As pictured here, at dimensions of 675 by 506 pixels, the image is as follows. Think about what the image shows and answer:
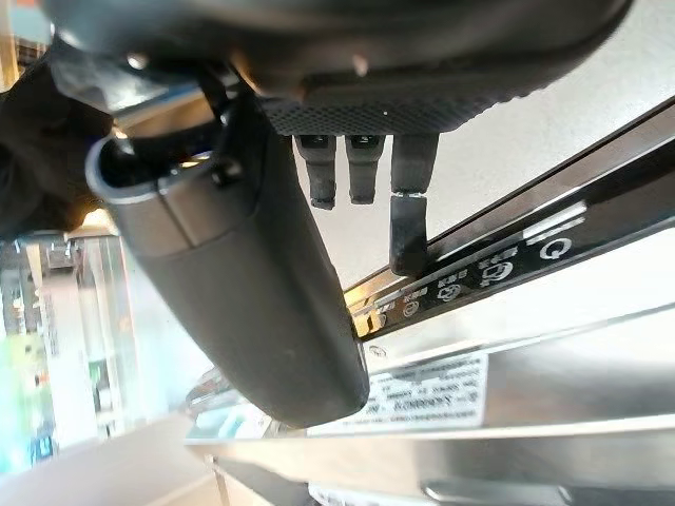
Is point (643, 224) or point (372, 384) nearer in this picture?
point (643, 224)

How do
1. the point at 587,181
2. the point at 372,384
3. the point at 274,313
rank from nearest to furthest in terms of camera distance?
1. the point at 274,313
2. the point at 587,181
3. the point at 372,384

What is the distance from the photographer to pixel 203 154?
55 mm

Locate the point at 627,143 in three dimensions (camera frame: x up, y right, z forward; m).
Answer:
(0.033, 0.080, 0.088)

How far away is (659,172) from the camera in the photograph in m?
0.079

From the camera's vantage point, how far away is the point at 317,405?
0.087 metres

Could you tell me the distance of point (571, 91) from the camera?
0.150 m

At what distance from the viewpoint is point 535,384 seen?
8.7cm

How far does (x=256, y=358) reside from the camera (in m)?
0.072

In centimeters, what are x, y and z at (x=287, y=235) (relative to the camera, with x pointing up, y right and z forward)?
(0.6, -0.9, 6.1)

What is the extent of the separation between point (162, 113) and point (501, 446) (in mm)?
119

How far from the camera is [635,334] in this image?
75 millimetres

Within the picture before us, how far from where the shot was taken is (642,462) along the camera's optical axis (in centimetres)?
7.2

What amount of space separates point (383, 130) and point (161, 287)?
61mm

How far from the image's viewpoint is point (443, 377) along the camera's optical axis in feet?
0.355

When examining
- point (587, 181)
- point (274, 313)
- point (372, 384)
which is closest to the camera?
point (274, 313)

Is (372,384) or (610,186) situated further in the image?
(372,384)

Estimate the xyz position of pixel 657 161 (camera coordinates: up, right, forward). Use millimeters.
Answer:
(26, 81, 80)

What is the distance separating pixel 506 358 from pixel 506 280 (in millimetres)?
23

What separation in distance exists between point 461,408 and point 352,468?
8.0cm

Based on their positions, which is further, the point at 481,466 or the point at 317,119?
the point at 481,466

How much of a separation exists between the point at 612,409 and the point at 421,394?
0.179 feet
